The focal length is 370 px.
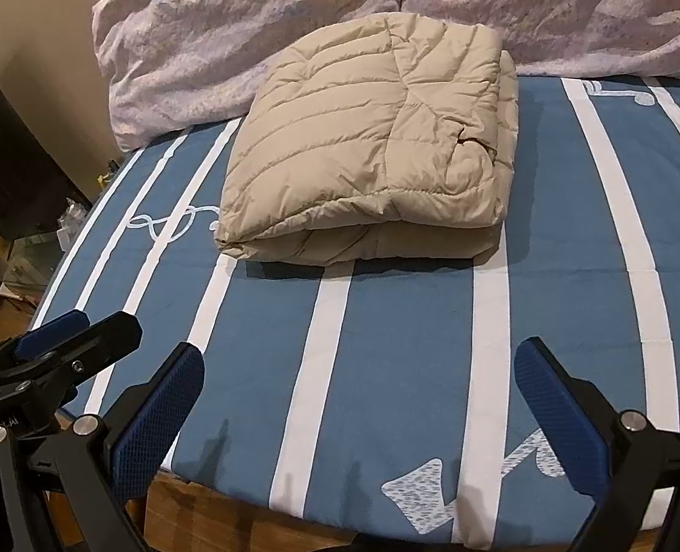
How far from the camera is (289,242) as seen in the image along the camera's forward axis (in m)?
0.32

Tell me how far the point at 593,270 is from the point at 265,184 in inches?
10.85

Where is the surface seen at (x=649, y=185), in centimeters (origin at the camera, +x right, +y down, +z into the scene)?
(29.7, -7.8, 25.9)

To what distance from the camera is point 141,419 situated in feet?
0.26

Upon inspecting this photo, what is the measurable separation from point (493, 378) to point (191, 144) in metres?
0.60

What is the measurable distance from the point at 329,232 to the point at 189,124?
47.4 cm

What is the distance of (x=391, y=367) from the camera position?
269 mm

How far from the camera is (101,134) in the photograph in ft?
3.07

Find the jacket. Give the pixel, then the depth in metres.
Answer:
(371, 136), 0.276 metres

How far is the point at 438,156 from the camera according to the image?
0.845 ft

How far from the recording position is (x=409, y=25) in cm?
34.8

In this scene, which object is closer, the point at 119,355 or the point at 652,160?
the point at 119,355

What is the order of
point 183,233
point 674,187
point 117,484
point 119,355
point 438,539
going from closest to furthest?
point 117,484 < point 119,355 < point 438,539 < point 674,187 < point 183,233

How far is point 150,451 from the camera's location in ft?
0.26

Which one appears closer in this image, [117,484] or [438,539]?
[117,484]

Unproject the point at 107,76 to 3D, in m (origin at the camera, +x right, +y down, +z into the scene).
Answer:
(-0.518, -0.415, 0.612)

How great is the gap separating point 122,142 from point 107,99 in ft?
1.06

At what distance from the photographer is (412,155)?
0.26 metres
